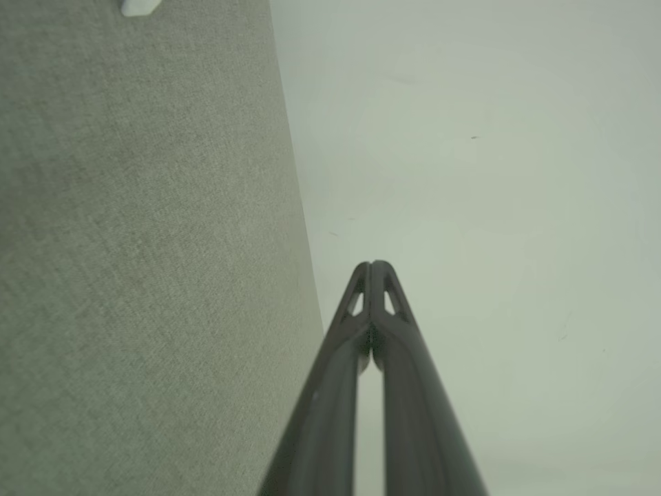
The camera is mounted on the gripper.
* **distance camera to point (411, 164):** 499 mm
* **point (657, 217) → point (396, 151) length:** 403 mm
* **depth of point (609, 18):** 380 mm
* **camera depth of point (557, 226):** 483 mm
